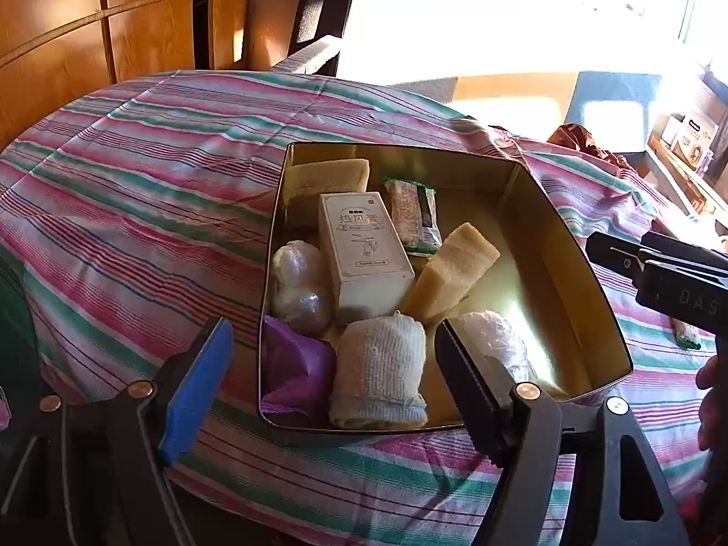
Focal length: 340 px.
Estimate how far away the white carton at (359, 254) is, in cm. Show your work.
Physical size ~ 5.5 cm
Opposite edges: (327, 261), (402, 245)
Size in the image = sqrt((402 - 327)**2 + (261 - 245)**2) = 77 px
Depth = focal length * physical size / size in the image = 340 * 5.5 / 77 = 24.3 cm
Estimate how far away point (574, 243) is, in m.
0.261
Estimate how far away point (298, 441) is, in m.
0.163
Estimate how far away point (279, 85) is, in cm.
54.8
